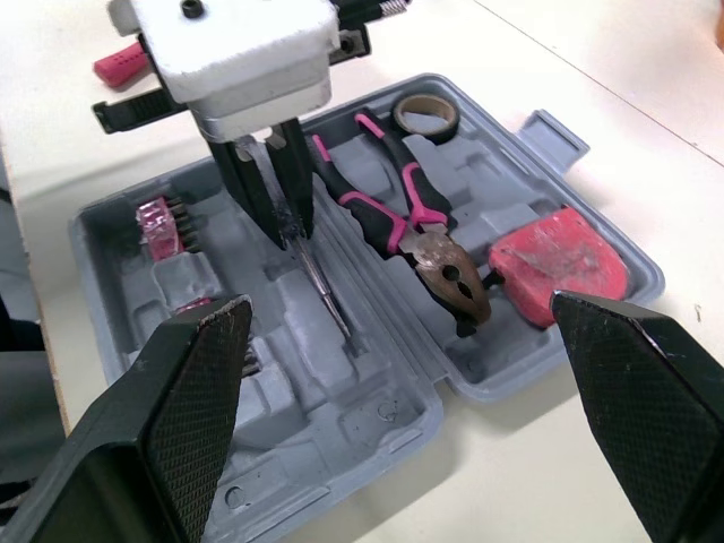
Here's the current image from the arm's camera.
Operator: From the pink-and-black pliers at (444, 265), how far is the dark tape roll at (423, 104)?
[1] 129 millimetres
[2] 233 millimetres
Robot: 1
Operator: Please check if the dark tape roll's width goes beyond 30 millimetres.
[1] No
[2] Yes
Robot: 2
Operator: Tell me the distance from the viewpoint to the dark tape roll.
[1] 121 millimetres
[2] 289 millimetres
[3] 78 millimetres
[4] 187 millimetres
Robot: 2
